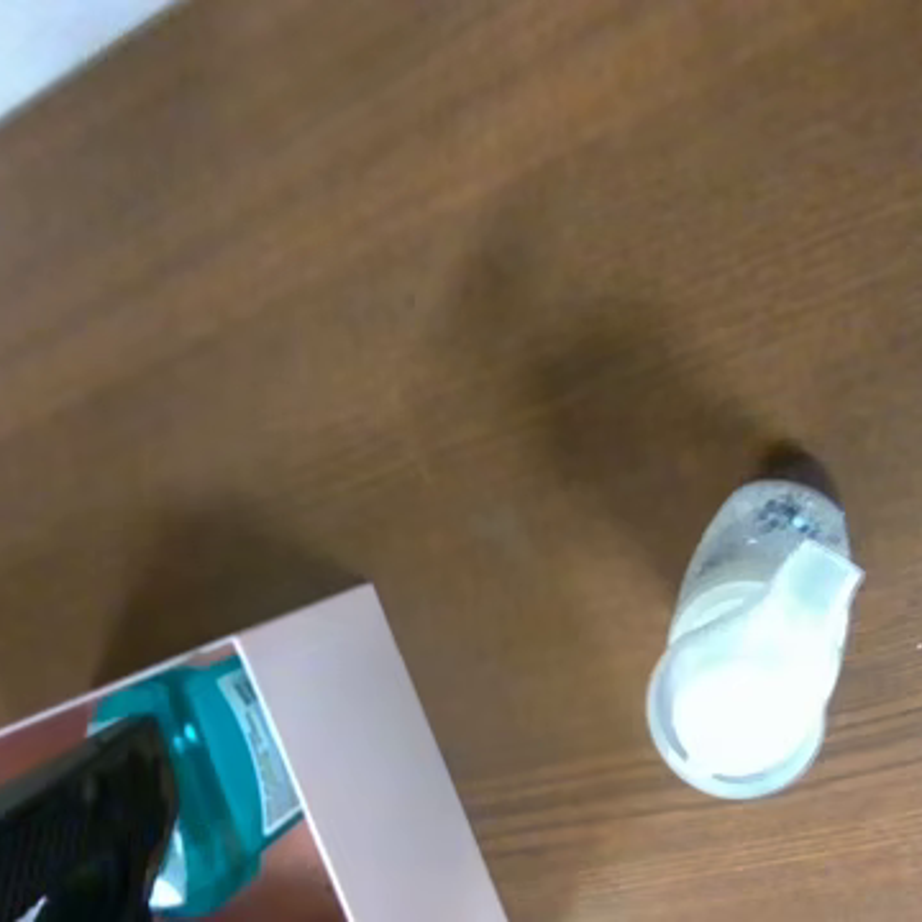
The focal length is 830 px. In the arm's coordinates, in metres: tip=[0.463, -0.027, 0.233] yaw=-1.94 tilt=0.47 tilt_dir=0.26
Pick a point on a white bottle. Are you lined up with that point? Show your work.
White bottle: pixel (754, 672)
Spot straight below the gripper: (750, 517)
Gap right in the picture ≈ 0.014 m
Gap up in the picture ≈ -0.012 m
Picture right, in the arm's axes = (cos(yaw), sin(yaw)) = (cos(-1.94), sin(-1.94)) = (-0.361, -0.933)
Picture up, in the arm's axes = (-sin(yaw), cos(yaw)) = (0.933, -0.361)
Move = gap right * picture right + gap up * picture up = 0.014 * (-0.361, -0.933) + (-0.012) * (0.933, -0.361) = (-0.016, -0.009) m
Goal = tip + move = (0.463, -0.027) + (-0.016, -0.009) = (0.447, -0.036) m
Length of the move = sqrt((-0.016)^2 + (-0.009)^2) = 0.018 m
Lined up (within 0.02 m)? 0.018 < 0.02, so yes
